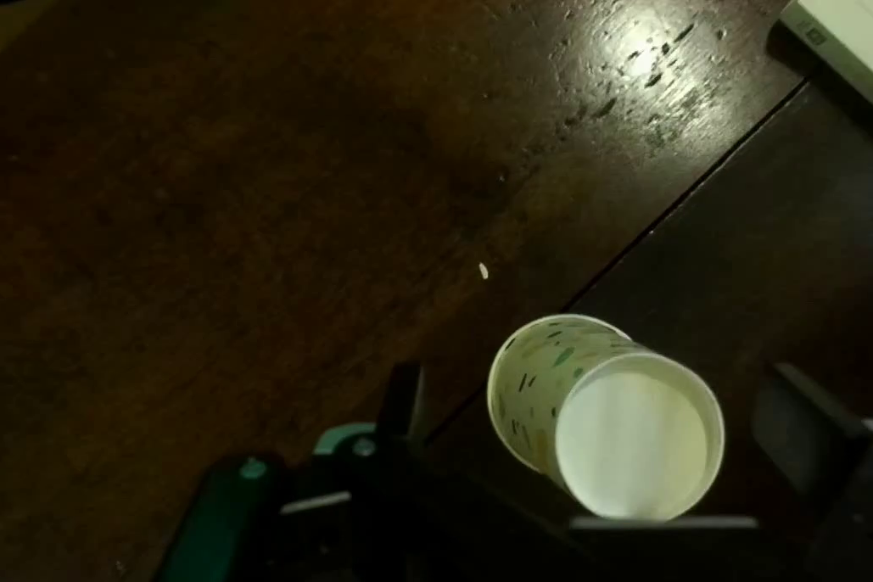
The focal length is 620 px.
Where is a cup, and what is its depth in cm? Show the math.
Pixel: (604, 410)
Opposite edges: (559, 486), (649, 350)
Apparent size = sqrt((649 - 559)^2 + (486 - 350)^2) = 163 px
Physical size: about 5.6 cm
Depth = focal length * physical size / apparent size = 620 * 5.6 / 163 = 21.3 cm
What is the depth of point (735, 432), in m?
0.330
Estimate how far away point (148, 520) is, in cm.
32.0
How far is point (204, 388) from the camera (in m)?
0.325
